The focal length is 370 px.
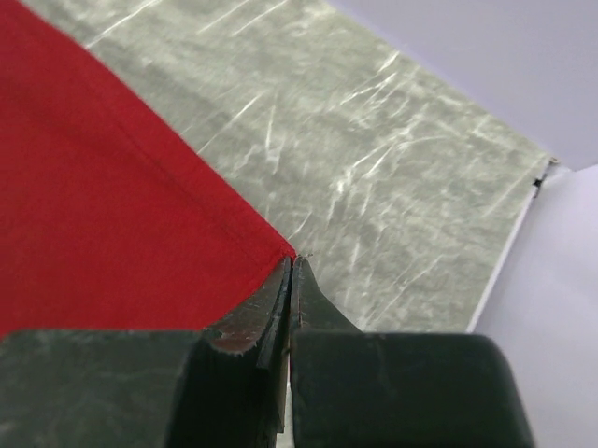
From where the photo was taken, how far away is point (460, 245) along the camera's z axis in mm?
304

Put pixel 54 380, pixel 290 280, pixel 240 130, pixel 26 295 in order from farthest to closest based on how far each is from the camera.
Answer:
pixel 240 130
pixel 26 295
pixel 290 280
pixel 54 380

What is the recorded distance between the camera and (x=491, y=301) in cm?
31.7

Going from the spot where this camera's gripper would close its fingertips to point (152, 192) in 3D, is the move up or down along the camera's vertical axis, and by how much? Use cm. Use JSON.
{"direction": "up", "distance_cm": 3.7}

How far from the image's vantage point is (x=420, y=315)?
11.38 inches

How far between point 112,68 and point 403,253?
26.3 cm

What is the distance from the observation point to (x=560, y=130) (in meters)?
0.31

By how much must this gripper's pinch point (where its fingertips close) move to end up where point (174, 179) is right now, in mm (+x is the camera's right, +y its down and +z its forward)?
(-78, -45, 82)

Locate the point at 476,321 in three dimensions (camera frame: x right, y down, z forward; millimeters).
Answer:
(141, 82, 301)

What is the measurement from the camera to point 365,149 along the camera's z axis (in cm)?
30.0

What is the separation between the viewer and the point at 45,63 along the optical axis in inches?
8.65

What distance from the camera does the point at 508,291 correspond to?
0.32 m

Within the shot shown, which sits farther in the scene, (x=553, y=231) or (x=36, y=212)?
(x=553, y=231)

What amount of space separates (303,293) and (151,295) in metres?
0.15

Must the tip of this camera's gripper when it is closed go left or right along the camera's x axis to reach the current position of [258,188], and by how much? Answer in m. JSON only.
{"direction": "left", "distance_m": 0.031}

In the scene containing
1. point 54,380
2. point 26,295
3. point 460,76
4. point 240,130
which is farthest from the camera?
point 460,76

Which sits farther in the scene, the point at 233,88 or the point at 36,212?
the point at 233,88

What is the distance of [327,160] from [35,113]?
0.20 m

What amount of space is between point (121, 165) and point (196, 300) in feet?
0.31

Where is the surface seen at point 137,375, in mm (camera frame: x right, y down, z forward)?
(-15, 13, 32)

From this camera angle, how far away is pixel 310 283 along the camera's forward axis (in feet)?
0.38

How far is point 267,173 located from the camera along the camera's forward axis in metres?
0.28

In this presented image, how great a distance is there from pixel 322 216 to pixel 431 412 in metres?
0.26

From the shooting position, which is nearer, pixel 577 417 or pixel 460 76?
pixel 577 417

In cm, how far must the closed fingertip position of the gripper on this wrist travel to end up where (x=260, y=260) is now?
8.2

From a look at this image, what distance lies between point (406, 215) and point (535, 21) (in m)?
0.16

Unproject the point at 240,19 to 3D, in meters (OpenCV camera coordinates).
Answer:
(-0.053, -0.165, 0.296)
